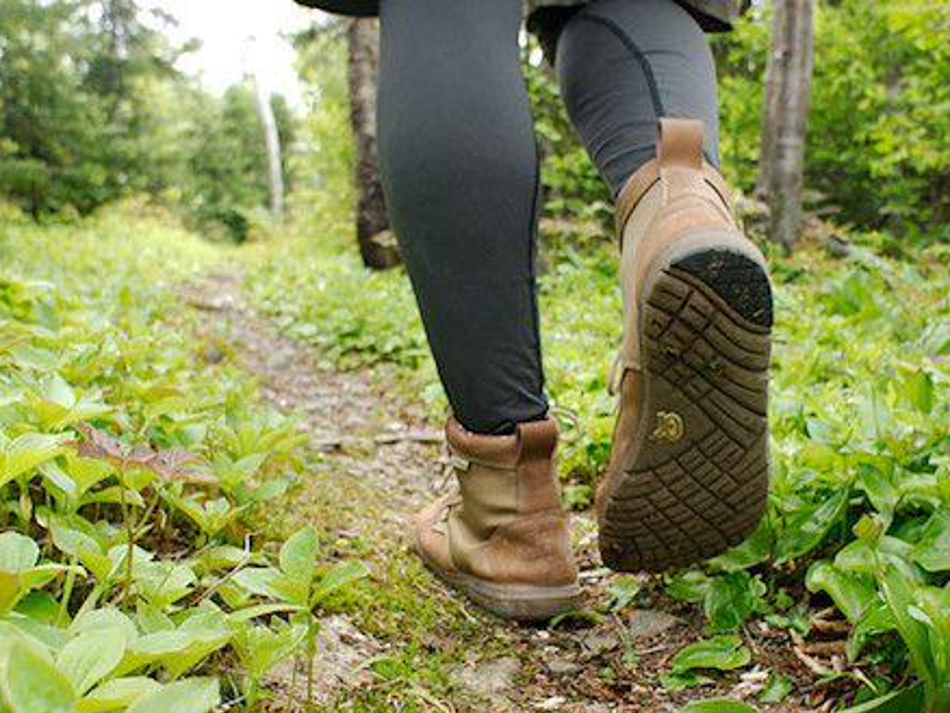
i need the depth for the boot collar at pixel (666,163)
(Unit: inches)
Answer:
approximately 37.4 in
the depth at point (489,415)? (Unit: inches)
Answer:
approximately 39.1 in
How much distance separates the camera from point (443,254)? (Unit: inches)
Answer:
approximately 36.3 in
